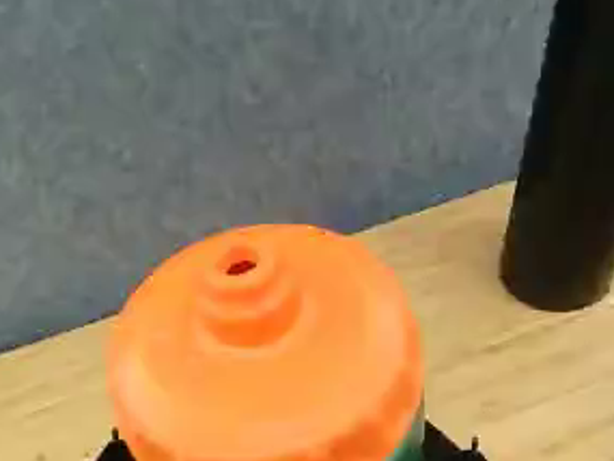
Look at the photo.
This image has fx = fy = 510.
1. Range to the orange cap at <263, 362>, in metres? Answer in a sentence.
The orange cap at <263, 362> is at a depth of 0.090 metres.
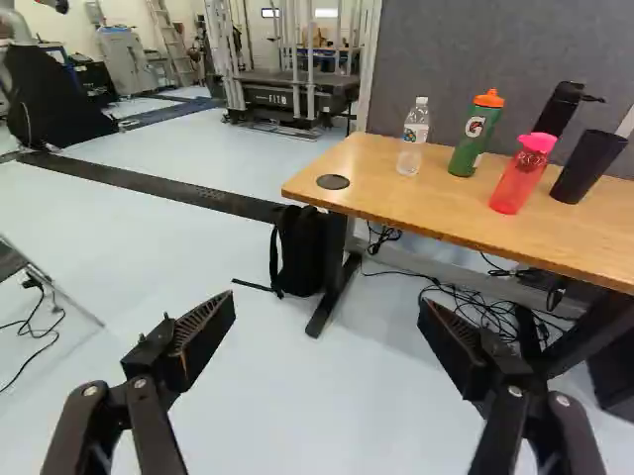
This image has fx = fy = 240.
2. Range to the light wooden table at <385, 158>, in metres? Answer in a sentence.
The light wooden table at <385, 158> is at a depth of 0.798 metres.
